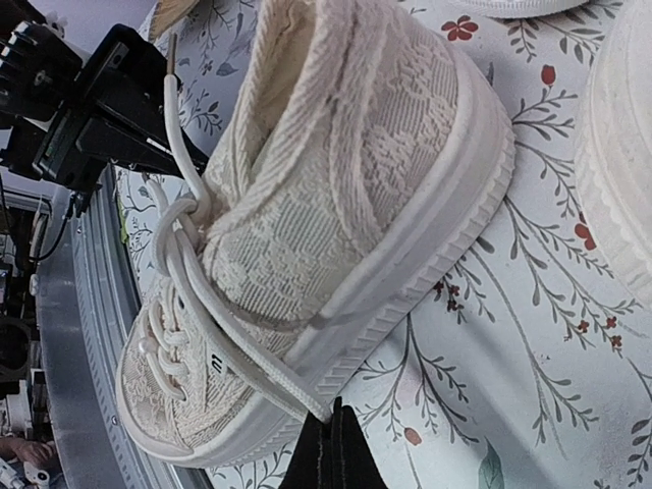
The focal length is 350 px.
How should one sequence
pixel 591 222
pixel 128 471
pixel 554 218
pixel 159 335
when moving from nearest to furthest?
pixel 591 222
pixel 554 218
pixel 159 335
pixel 128 471

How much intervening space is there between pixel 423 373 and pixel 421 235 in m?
0.06

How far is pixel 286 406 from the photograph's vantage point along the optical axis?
0.10 metres

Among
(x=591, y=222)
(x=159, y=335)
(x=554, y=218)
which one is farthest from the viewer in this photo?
(x=159, y=335)

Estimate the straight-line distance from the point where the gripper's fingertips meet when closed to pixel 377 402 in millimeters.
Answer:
41

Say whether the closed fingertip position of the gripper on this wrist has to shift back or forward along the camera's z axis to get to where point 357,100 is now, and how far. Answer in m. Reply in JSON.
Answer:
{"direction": "back", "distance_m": 0.023}

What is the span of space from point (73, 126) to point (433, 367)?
211 mm

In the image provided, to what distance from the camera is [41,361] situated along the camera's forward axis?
0.58 metres

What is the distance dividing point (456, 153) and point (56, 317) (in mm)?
665

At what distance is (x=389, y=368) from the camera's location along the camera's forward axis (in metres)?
0.13

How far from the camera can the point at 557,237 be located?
3.92 inches

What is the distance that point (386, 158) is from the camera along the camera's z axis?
78 millimetres

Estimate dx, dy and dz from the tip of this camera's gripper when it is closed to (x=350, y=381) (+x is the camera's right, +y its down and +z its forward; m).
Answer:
(0.008, 0.006, 0.043)

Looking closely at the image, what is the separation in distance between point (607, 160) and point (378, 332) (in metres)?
0.09

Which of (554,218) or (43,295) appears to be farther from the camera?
(43,295)

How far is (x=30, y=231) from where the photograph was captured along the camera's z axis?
66.7 centimetres

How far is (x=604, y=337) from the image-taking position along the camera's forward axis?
8.5 centimetres

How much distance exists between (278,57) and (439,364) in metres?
0.11

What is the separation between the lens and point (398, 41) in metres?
0.07

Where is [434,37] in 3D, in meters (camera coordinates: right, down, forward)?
(0.028, -0.054, 0.078)

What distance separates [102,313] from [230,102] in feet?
0.86

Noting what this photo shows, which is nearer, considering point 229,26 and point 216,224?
point 216,224

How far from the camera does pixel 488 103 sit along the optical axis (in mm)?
86

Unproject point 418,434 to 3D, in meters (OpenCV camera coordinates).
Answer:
(0.035, 0.073, 0.116)

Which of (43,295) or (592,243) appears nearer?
(592,243)

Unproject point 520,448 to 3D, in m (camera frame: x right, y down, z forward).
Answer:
(0.067, 0.072, 0.093)

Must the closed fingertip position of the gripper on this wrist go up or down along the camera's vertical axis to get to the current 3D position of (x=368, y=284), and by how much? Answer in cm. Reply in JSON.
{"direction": "up", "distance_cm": 4.1}
